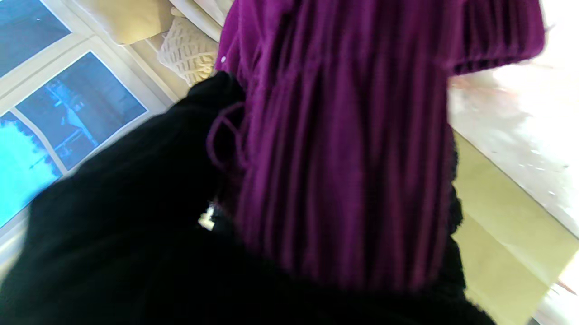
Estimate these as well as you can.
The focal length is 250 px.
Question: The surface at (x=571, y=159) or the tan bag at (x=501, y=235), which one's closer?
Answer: The surface at (x=571, y=159) is nearer.

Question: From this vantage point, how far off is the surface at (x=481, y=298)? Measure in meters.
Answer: Close to 0.222 meters.

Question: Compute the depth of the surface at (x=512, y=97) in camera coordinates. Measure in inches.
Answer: Looks like 6.9 inches.

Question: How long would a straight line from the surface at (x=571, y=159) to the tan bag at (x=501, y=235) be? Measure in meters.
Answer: Approximately 0.094 meters.

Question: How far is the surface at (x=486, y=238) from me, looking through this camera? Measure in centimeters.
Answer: I'd estimate 23.3 centimeters.

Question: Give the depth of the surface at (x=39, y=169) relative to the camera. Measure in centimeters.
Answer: Approximately 55.4 centimeters.

